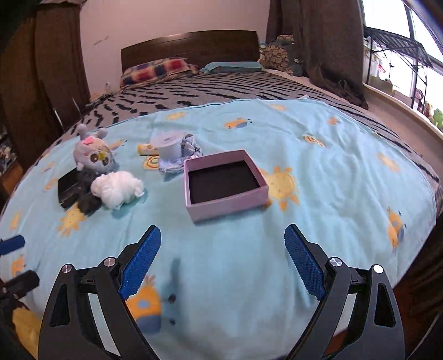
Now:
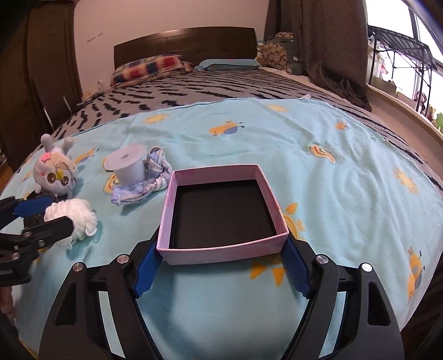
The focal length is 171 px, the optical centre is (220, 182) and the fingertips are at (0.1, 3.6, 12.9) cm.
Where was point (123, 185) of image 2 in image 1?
[166, 160]
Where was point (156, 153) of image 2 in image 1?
[190, 138]
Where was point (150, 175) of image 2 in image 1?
[186, 154]
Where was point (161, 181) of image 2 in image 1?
[195, 157]
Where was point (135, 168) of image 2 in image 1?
[176, 147]
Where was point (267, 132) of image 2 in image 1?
[270, 126]
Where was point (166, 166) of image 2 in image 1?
[197, 147]
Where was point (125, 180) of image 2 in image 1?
[166, 157]
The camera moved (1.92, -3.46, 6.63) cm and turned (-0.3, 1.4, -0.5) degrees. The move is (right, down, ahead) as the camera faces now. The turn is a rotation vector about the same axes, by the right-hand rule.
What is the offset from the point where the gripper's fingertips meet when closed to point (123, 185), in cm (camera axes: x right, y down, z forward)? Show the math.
Same point in image 1: (166, 160)
Lens distortion: too large to triangulate
Depth ≈ 14.9 cm
Right of the camera ≈ -9.6 cm
Down from the camera ≈ 0.4 cm
From the fingertips = (right, down, depth) - fingertips = (-9.6, 0.4, 14.9) - (0.1, 3.6, 12.9) = (-9.7, -3.2, 2.0) cm
Is that point where the fingertips would close? no
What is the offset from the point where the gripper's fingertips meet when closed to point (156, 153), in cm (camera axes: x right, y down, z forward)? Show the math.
Same point in image 1: (190, 138)
Lens distortion: too large to triangulate
Depth ≈ 17.0 cm
Right of the camera ≈ -6.7 cm
Down from the camera ≈ -3.0 cm
From the fingertips = (right, down, depth) - fingertips = (-6.7, -3.0, 17.0) - (0.1, 3.6, 12.9) = (-6.8, -6.6, 4.1) cm
Is that point where the fingertips would close? no
